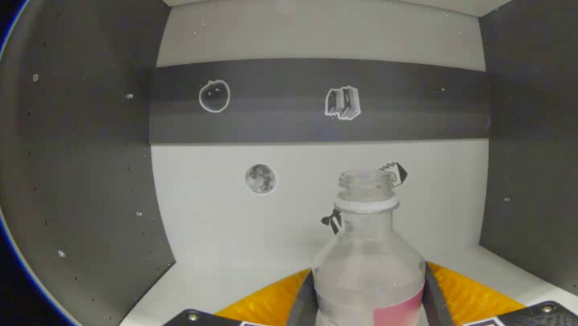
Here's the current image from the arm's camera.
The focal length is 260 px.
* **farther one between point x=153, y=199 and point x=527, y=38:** point x=153, y=199
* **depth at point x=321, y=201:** 13.3 inches
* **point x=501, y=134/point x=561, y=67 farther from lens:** point x=501, y=134
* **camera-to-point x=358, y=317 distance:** 4.2 inches
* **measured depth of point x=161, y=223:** 14.1 inches
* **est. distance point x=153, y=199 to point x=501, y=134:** 20.5 inches
